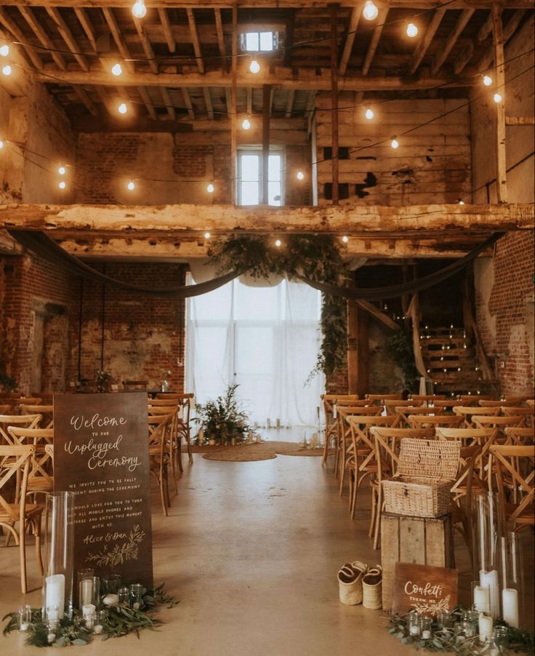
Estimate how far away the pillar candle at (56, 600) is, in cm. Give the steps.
Endpoints: (54, 574), (54, 621)
Physical size: about 24.3 cm
Size in pixels = 621 - 574 = 47 px
Focal length: about 550 px
Depth = focal length * physical size / size in pixels = 550 * 24.3 / 47 = 284.4 cm
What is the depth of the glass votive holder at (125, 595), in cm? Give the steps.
Endpoints: (124, 585), (125, 607)
Physical size: about 12.4 cm
Size in pixels = sqrt((125 - 124)^2 + (607 - 585)^2) = 22 px
Depth = focal length * physical size / size in pixels = 550 * 12.4 / 22 = 310.0 cm
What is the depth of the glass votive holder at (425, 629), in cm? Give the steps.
Endpoints: (425, 616), (425, 640)
Physical size: about 12.0 cm
Size in pixels = 640 - 616 = 24 px
Depth = focal length * physical size / size in pixels = 550 * 12.0 / 24 = 275.0 cm
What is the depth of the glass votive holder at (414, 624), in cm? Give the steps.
Endpoints: (413, 610), (414, 635)
Physical size: about 12.9 cm
Size in pixels = sqrt((414 - 413)^2 + (635 - 610)^2) = 25 px
Depth = focal length * physical size / size in pixels = 550 * 12.9 / 25 = 283.8 cm
